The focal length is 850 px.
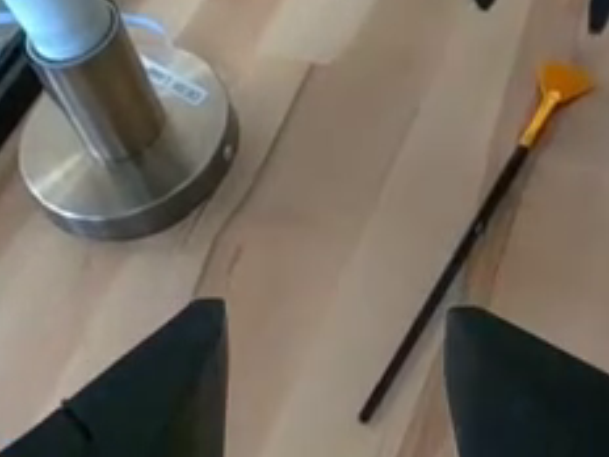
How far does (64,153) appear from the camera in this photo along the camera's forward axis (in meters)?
0.37

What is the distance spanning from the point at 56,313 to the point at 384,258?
13.5 centimetres

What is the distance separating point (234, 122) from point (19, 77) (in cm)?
11.6

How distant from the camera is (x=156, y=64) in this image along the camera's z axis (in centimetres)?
38.6

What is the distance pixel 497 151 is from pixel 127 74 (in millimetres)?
154

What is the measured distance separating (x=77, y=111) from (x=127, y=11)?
0.12 m

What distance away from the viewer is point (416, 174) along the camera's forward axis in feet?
1.16

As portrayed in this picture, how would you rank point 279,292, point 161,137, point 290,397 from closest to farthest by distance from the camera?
point 290,397 < point 279,292 < point 161,137

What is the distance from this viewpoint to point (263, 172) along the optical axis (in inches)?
14.47

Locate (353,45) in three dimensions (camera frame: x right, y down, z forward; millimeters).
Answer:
(22, -86, 398)

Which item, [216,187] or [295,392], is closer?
[295,392]

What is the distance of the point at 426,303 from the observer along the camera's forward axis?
32.0 centimetres

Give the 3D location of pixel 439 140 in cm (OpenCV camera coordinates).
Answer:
(5.6, -3.7, 36.1)

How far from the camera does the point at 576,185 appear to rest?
0.34m

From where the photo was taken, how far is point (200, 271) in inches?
13.60

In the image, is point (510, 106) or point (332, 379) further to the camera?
point (510, 106)

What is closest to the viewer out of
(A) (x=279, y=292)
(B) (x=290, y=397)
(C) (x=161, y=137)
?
(B) (x=290, y=397)

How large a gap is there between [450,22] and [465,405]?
32.2 cm

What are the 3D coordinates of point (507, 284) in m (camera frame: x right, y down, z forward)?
(0.075, 0.020, 0.321)

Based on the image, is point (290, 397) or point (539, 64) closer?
point (290, 397)

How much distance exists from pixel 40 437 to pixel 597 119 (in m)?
0.32

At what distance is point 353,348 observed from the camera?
31.7 centimetres

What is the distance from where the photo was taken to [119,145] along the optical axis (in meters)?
0.35
